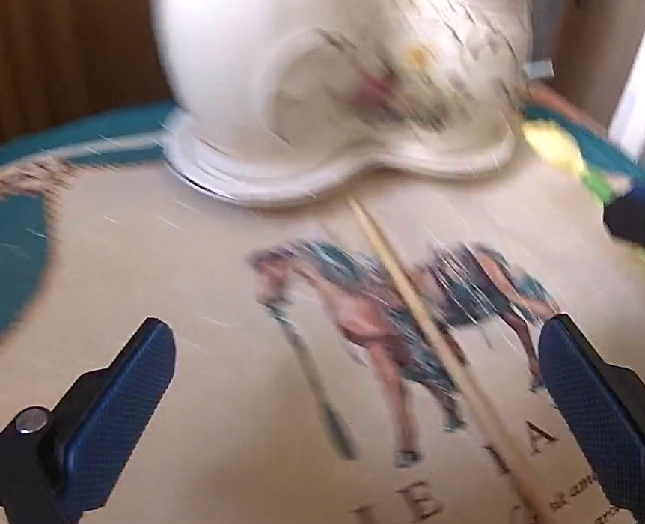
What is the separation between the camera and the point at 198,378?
0.157m

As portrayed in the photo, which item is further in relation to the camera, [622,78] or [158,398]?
[622,78]

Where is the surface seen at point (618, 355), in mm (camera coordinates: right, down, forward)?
(124, 44, 165)

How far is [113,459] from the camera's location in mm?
80

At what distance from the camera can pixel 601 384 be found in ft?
0.260

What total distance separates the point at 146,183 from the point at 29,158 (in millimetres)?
81

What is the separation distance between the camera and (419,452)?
0.143 metres

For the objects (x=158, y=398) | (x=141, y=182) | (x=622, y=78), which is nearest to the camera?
(x=158, y=398)

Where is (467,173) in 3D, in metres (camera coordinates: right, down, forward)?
(0.071, -0.043, 0.216)

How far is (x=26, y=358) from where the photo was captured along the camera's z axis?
15.1 cm

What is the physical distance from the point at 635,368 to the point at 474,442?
82mm

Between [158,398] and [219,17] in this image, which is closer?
[158,398]

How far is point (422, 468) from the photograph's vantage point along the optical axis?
5.46 inches

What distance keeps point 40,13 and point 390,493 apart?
1.352 feet

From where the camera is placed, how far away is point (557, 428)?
0.146 metres

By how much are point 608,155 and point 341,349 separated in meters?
0.234

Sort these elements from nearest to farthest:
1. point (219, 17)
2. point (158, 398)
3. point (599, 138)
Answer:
point (158, 398) < point (219, 17) < point (599, 138)

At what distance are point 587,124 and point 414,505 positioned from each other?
29.4 centimetres

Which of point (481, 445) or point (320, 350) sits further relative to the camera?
point (320, 350)

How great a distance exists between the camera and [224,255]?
19.5 centimetres

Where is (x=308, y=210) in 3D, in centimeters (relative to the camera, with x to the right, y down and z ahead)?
(-0.7, -2.4, 21.5)

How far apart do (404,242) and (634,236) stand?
0.102 meters

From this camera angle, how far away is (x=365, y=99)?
0.587 feet
